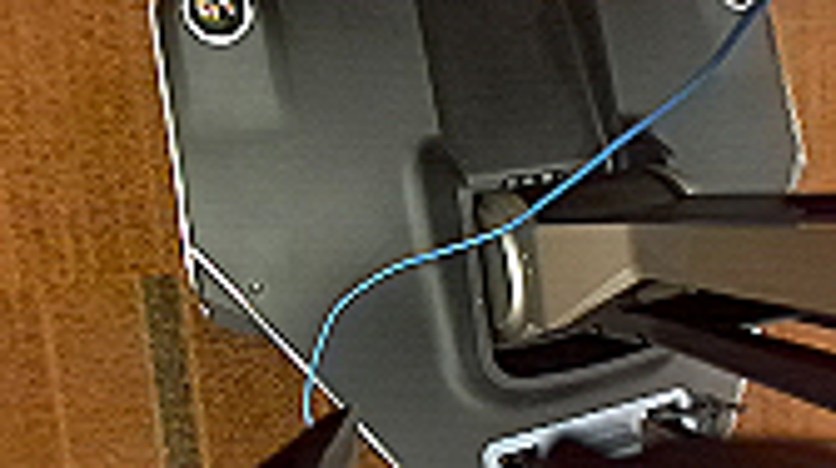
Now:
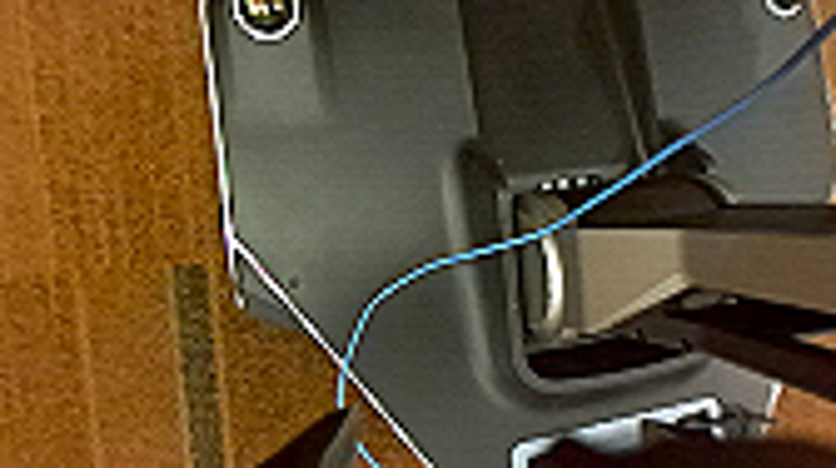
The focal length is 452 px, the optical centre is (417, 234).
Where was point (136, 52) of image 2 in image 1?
[96, 59]
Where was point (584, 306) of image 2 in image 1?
[544, 302]
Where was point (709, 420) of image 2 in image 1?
[679, 410]
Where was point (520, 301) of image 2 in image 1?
[484, 299]
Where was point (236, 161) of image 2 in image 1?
[191, 170]
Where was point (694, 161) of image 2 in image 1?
[654, 154]
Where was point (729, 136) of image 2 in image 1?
[689, 129]
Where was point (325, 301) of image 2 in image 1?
[289, 307]
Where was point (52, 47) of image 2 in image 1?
[7, 55]
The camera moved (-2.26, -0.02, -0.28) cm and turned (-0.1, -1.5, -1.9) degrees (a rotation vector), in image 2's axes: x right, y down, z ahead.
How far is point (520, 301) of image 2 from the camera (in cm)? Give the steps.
Match in image 1: (484, 299)
Lens distortion: small
With the camera's turn undone = (484, 299) rotated by (0.1, 1.5, 1.9) degrees = (494, 301)
Parallax in x = 494 - 520 = -26 px
Pixels from centre = 494 - 417 = 77 px
Depth = (focal length × move right - pixels from centre × move ahead) / parallax = (452 × (-2.26) - 77 × (-0.28)) / (-26) = (-1021.52 - (-21.56)) / (-26) = -999.96 / (-26) = 38.5 cm
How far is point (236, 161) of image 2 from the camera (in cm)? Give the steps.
Match in image 1: (191, 170)
Lens distortion: small
With the camera's turn undone = (191, 170) rotated by (0.1, 1.5, 1.9) degrees = (208, 163)
Parallax in x = 208 - 236 = -28 px
Pixels from centre = 208 - 417 = -209 px
Depth = (focal length × move right - pixels from centre × move ahead) / parallax = (452 × (-2.26) - (-209) × (-0.28)) / (-28) = (-1021.52 - 58.52) / (-28) = -1080.04 / (-28) = 38.6 cm
